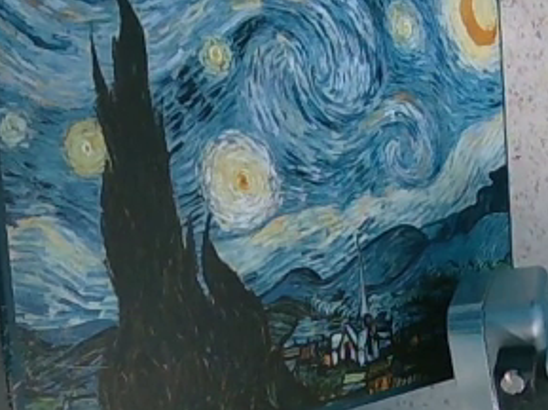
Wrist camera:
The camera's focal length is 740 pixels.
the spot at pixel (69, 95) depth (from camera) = 6 in
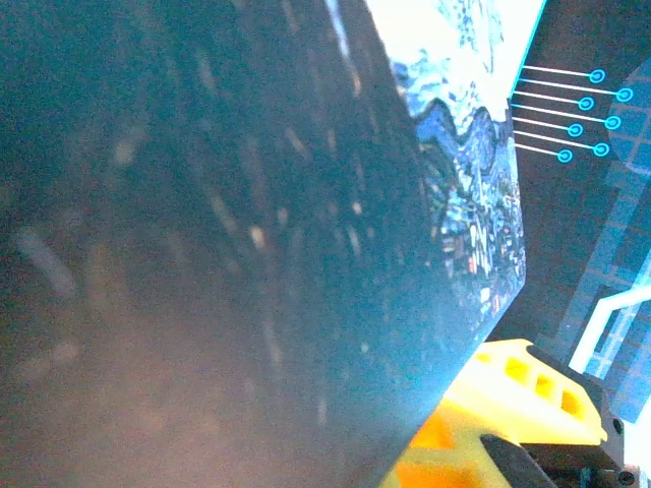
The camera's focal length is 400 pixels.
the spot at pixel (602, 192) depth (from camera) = 21 in
